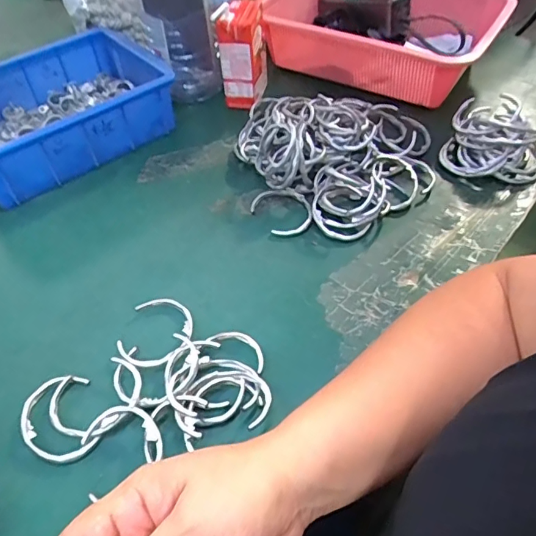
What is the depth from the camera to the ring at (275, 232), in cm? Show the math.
Opposite edges: (249, 211), (312, 211)
True span across the line of sight ~ 6.3 cm
Span in pixels = 312 - 249 = 63 px
Focal length ~ 480 px
Distance from the camera = focal length * true span / span in pixels = 480 * 6.3 / 63 = 48.0 cm
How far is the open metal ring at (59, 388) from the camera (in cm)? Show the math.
Opposite edges: (59, 376), (59, 463)
True span across the line of sight ~ 6.3 cm
Span in pixels = 463 - 376 = 87 px
Distance from the camera = focal length * true span / span in pixels = 480 * 6.3 / 87 = 34.8 cm
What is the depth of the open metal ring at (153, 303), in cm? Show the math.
Opposite edges: (118, 351), (189, 311)
True span across the line of sight ~ 6.7 cm
Span in pixels = sqrt((189 - 118)**2 + (351 - 311)**2) = 81 px
Distance from the camera = focal length * true span / span in pixels = 480 * 6.7 / 81 = 39.7 cm
